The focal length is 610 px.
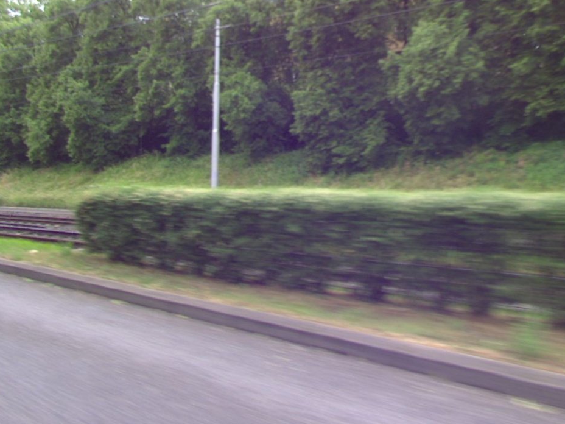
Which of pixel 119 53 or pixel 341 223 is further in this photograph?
pixel 119 53

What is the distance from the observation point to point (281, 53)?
3774cm

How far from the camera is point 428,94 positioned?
87.3 ft

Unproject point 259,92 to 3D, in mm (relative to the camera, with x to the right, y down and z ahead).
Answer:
(-1360, -7061, 36538)

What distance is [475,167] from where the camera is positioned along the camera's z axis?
27.4 metres

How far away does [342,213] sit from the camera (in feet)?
22.8

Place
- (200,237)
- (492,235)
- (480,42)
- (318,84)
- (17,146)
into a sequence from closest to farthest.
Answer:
1. (492,235)
2. (200,237)
3. (480,42)
4. (318,84)
5. (17,146)

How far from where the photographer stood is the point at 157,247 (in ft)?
34.7

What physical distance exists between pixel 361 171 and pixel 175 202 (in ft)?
75.7

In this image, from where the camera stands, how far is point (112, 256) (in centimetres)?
1075

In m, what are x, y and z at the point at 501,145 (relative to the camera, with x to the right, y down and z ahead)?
(10.41, -3.04, 28.20)

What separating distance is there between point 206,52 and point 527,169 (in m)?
24.5

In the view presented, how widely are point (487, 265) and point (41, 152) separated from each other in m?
46.3

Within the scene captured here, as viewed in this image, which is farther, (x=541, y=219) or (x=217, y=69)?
(x=217, y=69)

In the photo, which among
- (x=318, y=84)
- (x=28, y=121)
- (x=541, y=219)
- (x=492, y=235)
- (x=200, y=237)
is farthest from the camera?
(x=28, y=121)

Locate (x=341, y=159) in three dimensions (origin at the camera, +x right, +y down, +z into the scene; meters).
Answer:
(3.08, -2.58, 30.87)

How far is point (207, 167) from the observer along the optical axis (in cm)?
3803

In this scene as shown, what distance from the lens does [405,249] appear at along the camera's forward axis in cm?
645

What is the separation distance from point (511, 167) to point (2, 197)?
36868 mm

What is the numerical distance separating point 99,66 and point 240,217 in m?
40.5

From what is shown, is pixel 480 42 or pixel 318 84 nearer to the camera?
pixel 480 42

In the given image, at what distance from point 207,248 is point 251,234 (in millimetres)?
1133

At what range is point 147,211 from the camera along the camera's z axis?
9.61 meters
